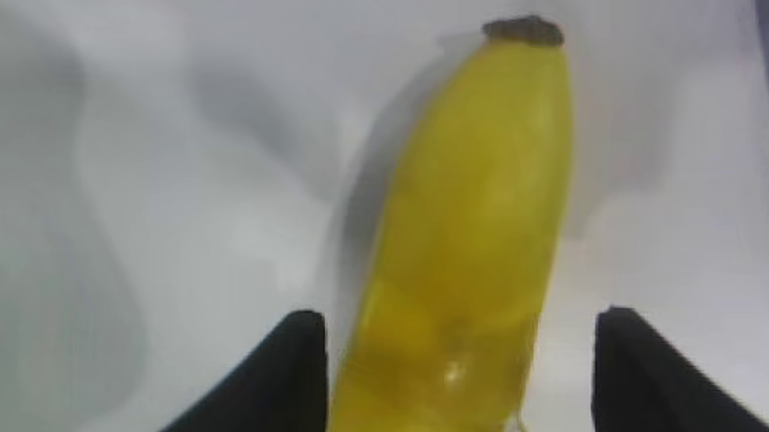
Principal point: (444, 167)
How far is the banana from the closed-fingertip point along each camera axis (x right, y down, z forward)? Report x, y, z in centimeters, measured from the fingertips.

[0.2, -1.2, 0.5]

